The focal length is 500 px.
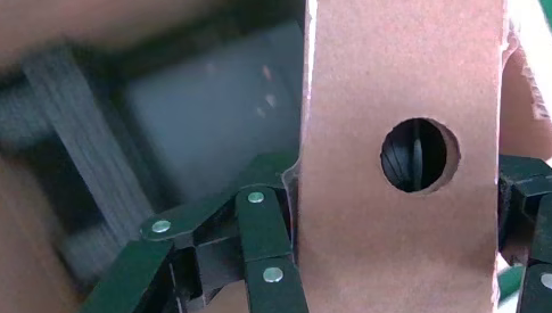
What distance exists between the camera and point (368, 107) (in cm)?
11.8

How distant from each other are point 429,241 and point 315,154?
3.5 cm

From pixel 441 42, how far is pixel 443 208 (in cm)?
4.1

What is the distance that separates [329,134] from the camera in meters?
0.12

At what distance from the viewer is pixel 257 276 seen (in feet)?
0.31

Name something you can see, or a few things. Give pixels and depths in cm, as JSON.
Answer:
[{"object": "box", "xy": [403, 74], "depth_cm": 11.6}]

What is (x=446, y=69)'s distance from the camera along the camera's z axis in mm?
115

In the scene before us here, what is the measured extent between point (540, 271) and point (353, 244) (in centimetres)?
4.5

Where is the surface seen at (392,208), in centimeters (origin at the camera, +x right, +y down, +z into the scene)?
(2.8, 1.3, 11.9)

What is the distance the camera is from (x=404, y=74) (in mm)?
116

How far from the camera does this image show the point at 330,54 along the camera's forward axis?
0.12 m

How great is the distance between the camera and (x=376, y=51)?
0.12 meters

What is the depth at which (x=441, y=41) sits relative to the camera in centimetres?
11.5

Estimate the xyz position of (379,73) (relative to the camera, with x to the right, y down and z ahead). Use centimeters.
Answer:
(2.5, -2.0, 11.7)
